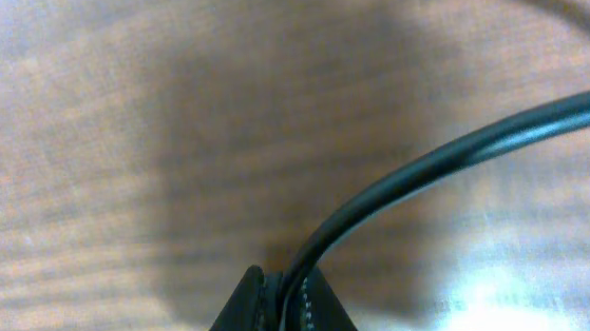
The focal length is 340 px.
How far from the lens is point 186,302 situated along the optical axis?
106mm

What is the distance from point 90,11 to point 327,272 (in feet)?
0.35

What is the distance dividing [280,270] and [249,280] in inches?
0.75

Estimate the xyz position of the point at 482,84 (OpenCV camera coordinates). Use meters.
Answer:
(0.047, -0.020, 0.086)

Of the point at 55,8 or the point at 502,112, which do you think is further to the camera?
the point at 55,8

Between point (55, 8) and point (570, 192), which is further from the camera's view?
point (55, 8)

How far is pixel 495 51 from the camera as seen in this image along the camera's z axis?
8.5cm

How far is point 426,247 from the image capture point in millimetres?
92

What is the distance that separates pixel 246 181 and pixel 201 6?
0.172 feet

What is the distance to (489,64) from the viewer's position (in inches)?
3.37

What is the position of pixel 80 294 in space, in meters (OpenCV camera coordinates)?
(-0.073, 0.044, 0.113)

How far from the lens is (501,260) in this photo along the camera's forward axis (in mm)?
89

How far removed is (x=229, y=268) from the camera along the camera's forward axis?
0.10 meters

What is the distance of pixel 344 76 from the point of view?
3.62 inches

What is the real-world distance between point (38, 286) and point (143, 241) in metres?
0.05

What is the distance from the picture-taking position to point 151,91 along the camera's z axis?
0.337 ft

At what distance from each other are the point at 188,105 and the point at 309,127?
3.7 cm

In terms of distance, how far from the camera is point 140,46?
0.10 metres

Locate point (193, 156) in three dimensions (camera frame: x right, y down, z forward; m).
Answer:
(-0.030, -0.003, 0.102)
